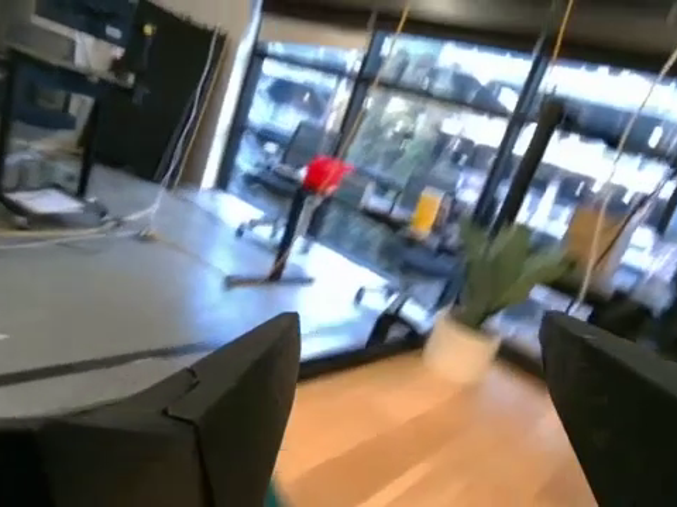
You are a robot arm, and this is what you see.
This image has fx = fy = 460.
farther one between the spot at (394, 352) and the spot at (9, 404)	spot at (9, 404)
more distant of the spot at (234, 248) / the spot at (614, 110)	spot at (234, 248)
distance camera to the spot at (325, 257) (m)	4.29
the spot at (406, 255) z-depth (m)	3.43
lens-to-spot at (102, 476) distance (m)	0.05
